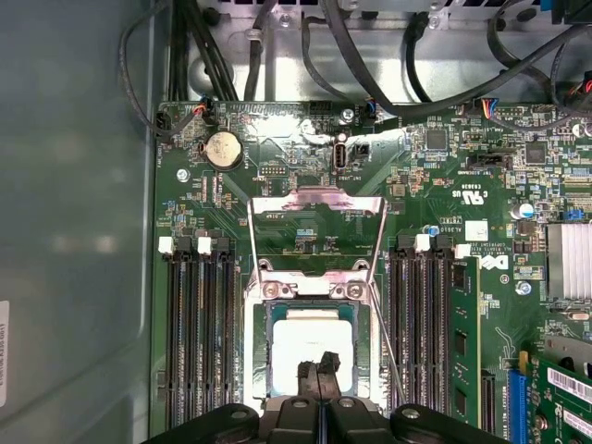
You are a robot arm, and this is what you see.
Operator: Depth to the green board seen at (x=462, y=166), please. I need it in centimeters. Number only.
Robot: 21.4
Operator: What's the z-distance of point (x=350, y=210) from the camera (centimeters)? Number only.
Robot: 21.1
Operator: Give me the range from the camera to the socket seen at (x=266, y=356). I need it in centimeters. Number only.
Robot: 20.6
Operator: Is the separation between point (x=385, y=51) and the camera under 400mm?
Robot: Yes.
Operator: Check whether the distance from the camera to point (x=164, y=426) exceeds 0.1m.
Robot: Yes.
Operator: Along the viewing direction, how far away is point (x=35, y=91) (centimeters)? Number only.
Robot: 11.8
